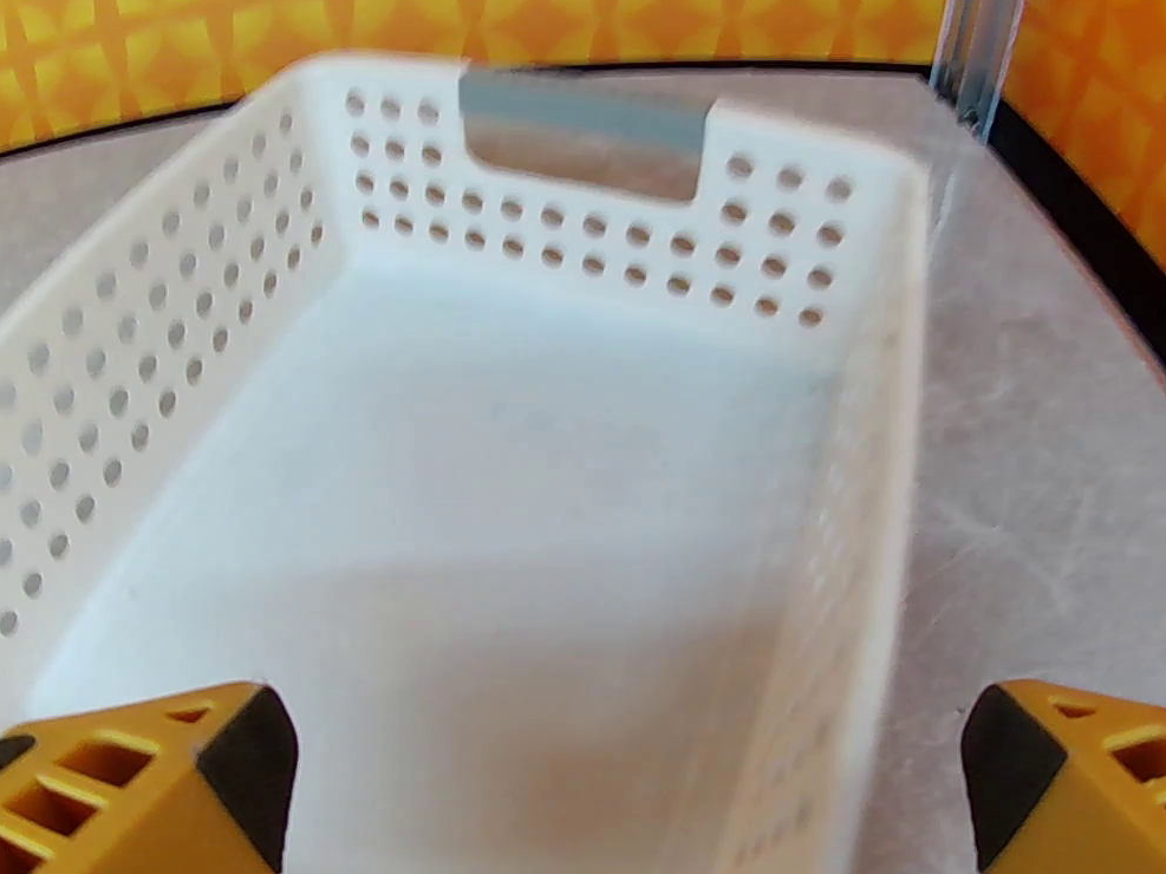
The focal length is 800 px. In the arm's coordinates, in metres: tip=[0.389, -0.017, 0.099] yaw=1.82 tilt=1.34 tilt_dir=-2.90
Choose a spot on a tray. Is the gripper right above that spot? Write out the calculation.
Tray: pixel (533, 470)
Going straight down, the gripper lands at: (610, 849)
Gap right in the picture ≈ -0.022 m
Gap up in the picture ≈ 0.110 m
Picture right, in the arm's axes = (cos(yaw), sin(yaw)) = (cos(1.82), sin(1.82)) = (-0.247, 0.969)
Picture up, in the arm's axes = (-sin(yaw), cos(yaw)) = (-0.969, -0.247)
Move = gap right × picture right + gap up × picture up = -0.022 × (-0.247, 0.969) + 0.110 × (-0.969, -0.247) = (-0.101, -0.048) m
New position = tip + move = (0.389, -0.017) + (-0.101, -0.048) = (0.288, -0.065) m
Length of the move = √((-0.101)² + (-0.048)²) = 0.112 m
Lined up (within 0.02 m)? 0.112 ≥ 0.02, so no
